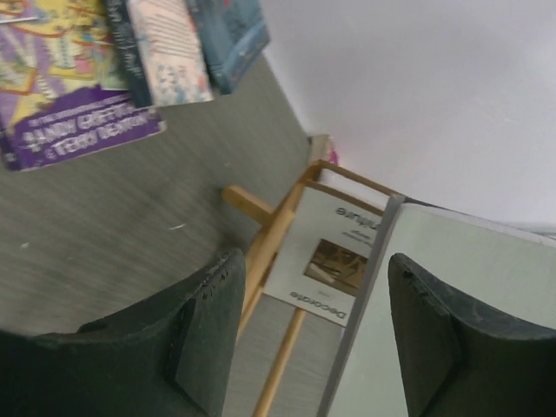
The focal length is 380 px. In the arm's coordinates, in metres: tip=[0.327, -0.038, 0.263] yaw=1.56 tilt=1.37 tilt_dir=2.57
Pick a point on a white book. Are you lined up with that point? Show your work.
White book: pixel (542, 278)
Where the gripper would land if lowered straight down: left of the image
Offset right in the image ≈ 0.142 m
Offset up in the image ≈ -0.016 m
Image right, in the arm's axes = (cos(yaw), sin(yaw)) = (cos(1.56), sin(1.56)) = (0.011, 1.000)
Image up, in the arm's axes = (-sin(yaw), cos(yaw)) = (-1.000, 0.011)
Move = offset right × image right + offset up × image up = 0.142 × (0.011, 1.000) + (-0.016) × (-1.000, 0.011) = (0.018, 0.142) m
Goal = tip + move = (0.327, -0.038) + (0.018, 0.142) = (0.345, 0.104) m
Length of the move = √(0.018² + 0.142²) = 0.143 m
Lined up (within 0.02 m)? 0.143 ≥ 0.02, so no
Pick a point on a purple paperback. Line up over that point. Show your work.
Purple paperback: pixel (38, 64)
Where the gripper would land if lowered straight down: left of the image
Offset right in the image ≈ 0.024 m
Offset up in the image ≈ 0.133 m
Image right, in the arm's axes = (cos(yaw), sin(yaw)) = (cos(1.56), sin(1.56)) = (0.011, 1.000)
Image up, in the arm's axes = (-sin(yaw), cos(yaw)) = (-1.000, 0.011)
Move = offset right × image right + offset up × image up = 0.024 × (0.011, 1.000) + 0.133 × (-1.000, 0.011) = (-0.133, 0.025) m
Goal = tip + move = (0.327, -0.038) + (-0.133, 0.025) = (0.194, -0.013) m
Length of the move = √((-0.133)² + 0.025²) = 0.135 m
Already lined up (within 0.02 m)? 0.135 ≥ 0.02, so no
